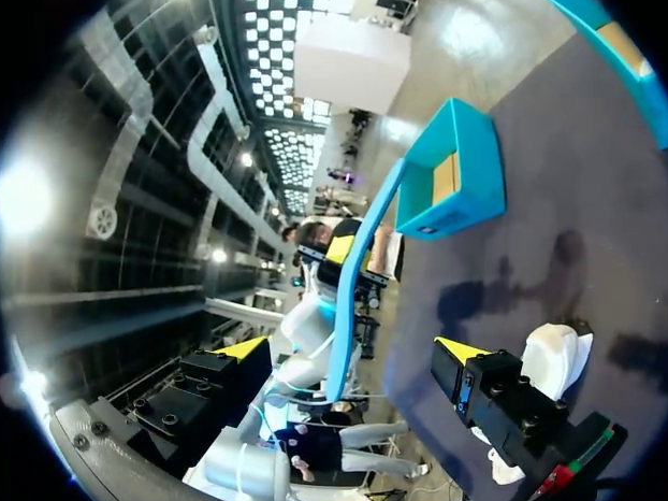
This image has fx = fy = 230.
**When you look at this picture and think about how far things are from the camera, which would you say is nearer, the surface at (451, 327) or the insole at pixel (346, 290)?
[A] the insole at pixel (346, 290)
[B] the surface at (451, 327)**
A

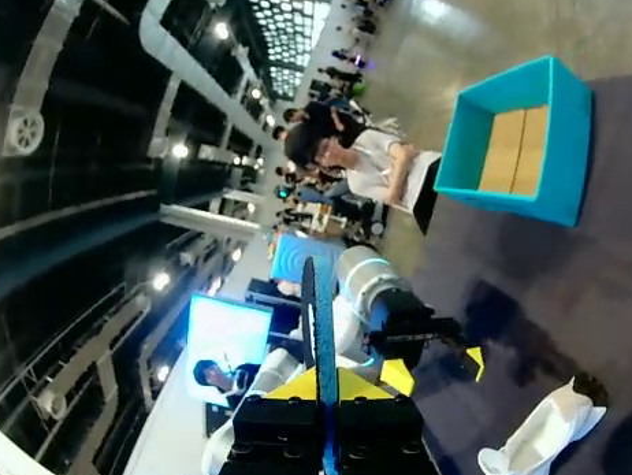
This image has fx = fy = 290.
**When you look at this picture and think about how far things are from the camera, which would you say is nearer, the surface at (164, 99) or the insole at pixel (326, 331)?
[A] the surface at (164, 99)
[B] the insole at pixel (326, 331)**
B

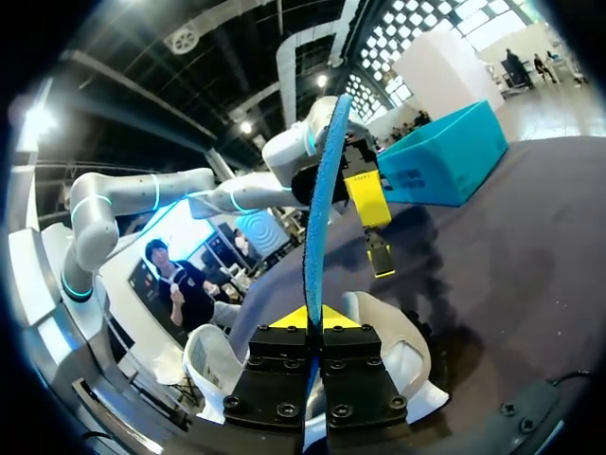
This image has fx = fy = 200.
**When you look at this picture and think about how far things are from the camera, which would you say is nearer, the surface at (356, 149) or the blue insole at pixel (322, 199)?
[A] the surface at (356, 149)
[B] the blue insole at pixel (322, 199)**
B

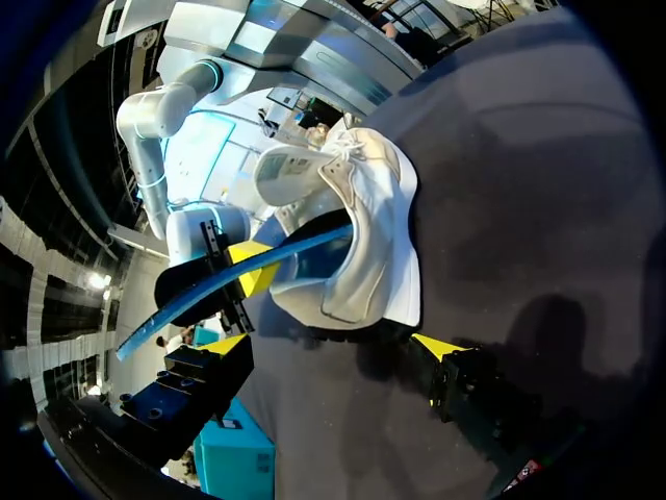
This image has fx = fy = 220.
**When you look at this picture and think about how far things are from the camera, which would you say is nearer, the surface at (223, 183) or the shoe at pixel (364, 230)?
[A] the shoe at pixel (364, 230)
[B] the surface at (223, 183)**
A

